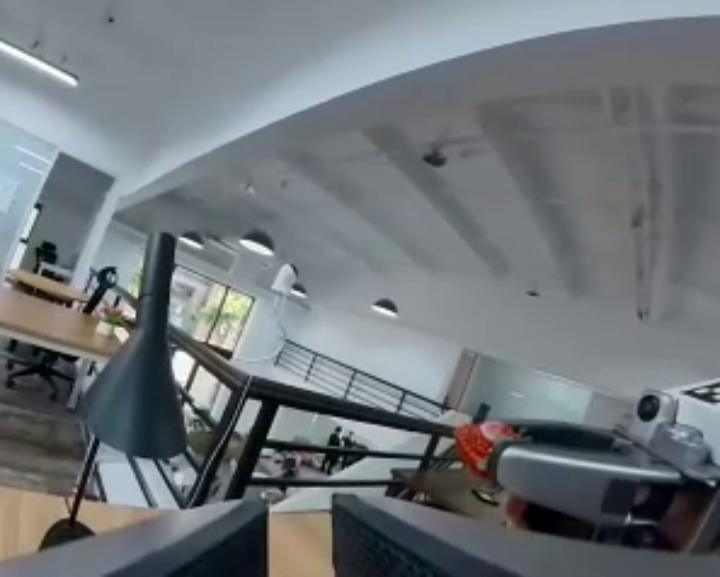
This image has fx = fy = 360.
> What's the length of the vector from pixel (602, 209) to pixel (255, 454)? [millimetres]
~3757 mm
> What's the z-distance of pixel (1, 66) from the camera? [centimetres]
~282.8 cm
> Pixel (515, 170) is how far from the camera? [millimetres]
~3427 mm
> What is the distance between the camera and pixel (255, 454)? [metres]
~1.287 m
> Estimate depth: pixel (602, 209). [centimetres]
~336.5 cm
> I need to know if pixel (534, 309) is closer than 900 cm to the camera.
yes
